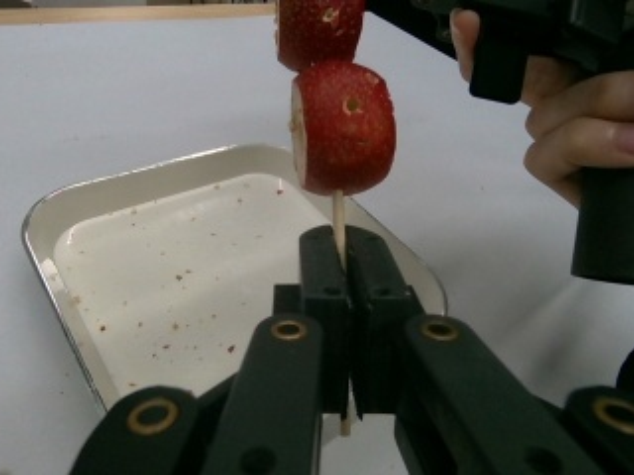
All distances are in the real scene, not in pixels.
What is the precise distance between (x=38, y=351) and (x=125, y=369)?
0.034 metres

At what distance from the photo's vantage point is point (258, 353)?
0.065 meters

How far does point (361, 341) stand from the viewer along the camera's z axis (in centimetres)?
8.0

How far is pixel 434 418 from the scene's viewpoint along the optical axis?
0.060 meters

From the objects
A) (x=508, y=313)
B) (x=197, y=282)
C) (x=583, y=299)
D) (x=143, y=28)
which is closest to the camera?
(x=197, y=282)

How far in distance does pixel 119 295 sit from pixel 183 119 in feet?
0.511

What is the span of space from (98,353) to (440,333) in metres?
0.137

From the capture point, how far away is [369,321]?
76mm

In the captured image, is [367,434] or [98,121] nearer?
[367,434]

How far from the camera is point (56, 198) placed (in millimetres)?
189

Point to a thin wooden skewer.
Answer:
[335,212]

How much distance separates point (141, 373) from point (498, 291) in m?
0.184

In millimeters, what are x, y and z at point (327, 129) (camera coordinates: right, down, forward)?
(2, -22, 88)

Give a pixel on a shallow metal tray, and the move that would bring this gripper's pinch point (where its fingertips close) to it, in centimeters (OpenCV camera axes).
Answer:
(30, 232), offset (-12.3, -1.0, 5.9)

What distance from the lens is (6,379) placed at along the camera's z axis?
0.146 m

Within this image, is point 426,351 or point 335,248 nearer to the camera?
point 426,351

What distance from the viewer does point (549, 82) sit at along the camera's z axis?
0.506ft

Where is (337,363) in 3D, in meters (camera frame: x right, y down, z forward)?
(0.004, 0.023, 0.078)

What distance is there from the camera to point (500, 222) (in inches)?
11.33
